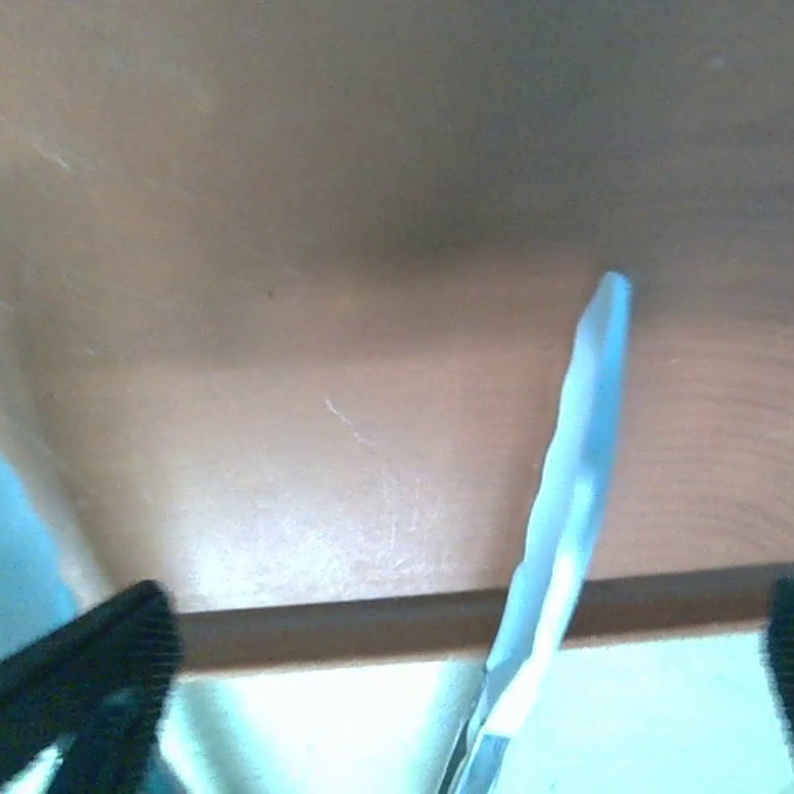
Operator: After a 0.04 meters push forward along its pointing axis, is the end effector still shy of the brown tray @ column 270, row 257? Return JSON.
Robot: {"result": true}
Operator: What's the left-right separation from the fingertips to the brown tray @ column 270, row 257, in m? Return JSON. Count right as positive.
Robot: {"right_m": -0.042}
